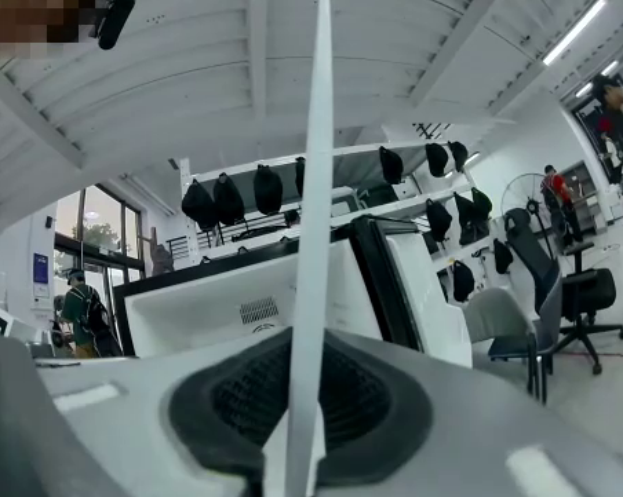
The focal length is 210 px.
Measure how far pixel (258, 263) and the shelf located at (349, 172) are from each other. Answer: 127.3 centimetres
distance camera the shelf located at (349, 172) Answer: 139.6 centimetres
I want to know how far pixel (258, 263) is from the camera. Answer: 30.9 centimetres
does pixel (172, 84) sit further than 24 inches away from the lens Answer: yep
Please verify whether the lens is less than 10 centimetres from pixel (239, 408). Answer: yep
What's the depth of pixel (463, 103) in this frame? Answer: 228.8 centimetres
